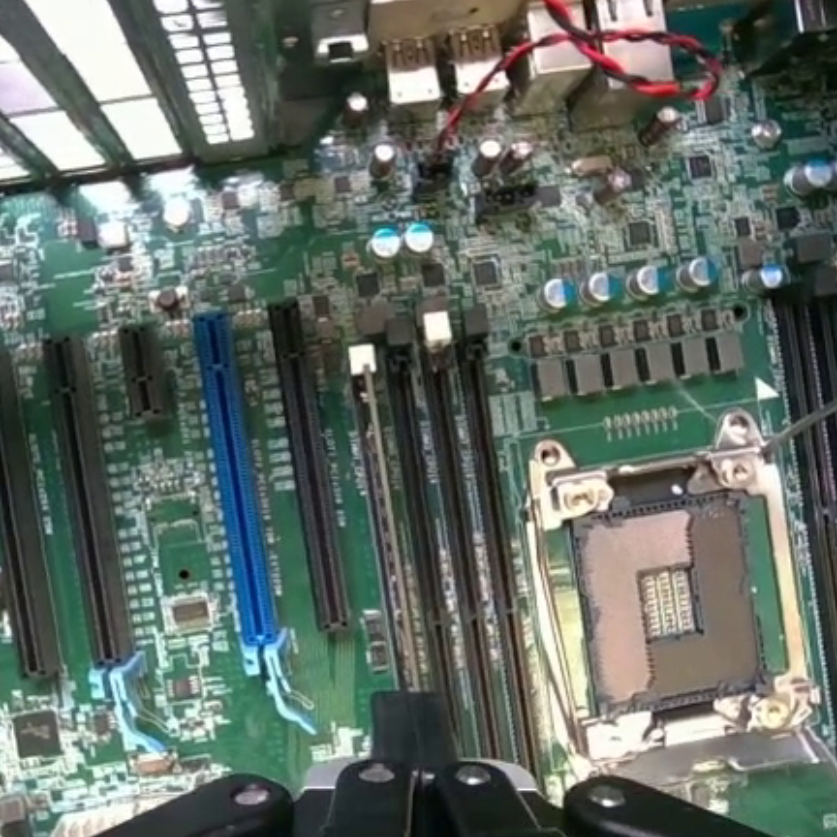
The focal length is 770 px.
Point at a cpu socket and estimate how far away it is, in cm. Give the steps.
Location: (677, 605)
Edge pixels: (643, 459), (691, 767)
Span in the image = sqrt((691 - 643)^2 + (767 - 459)^2) = 312 px
True span: about 8.8 cm
Distance = focal length * true span / span in the image = 770 * 8.8 / 312 = 21.7 cm
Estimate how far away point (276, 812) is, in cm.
9.0
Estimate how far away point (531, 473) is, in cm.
21.8
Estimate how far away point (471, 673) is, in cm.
21.6
